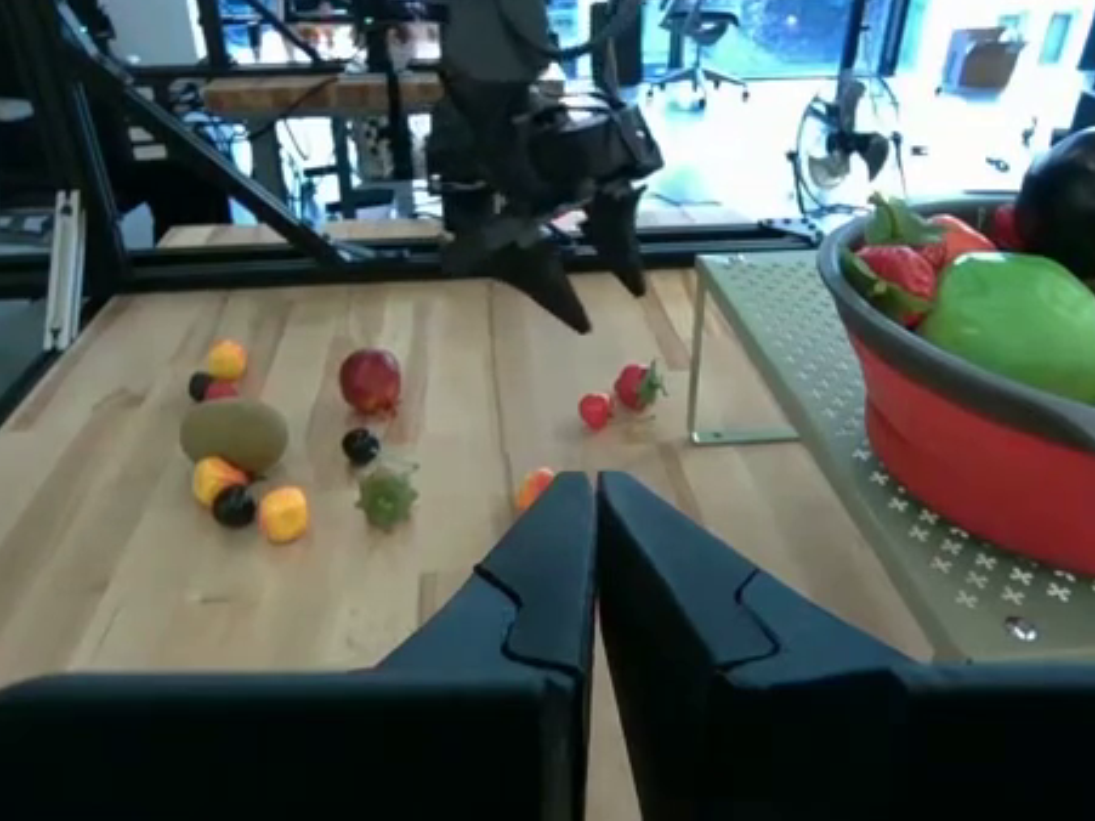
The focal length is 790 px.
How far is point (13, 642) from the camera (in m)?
0.41
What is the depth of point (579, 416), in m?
0.59
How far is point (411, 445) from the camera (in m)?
0.56
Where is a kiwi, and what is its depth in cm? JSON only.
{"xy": [234, 431], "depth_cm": 51.1}
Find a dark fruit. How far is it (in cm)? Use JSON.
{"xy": [362, 445], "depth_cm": 53.2}
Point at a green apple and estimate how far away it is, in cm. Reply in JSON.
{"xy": [1020, 321], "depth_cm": 25.5}
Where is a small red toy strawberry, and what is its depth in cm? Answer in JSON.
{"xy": [639, 384], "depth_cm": 58.7}
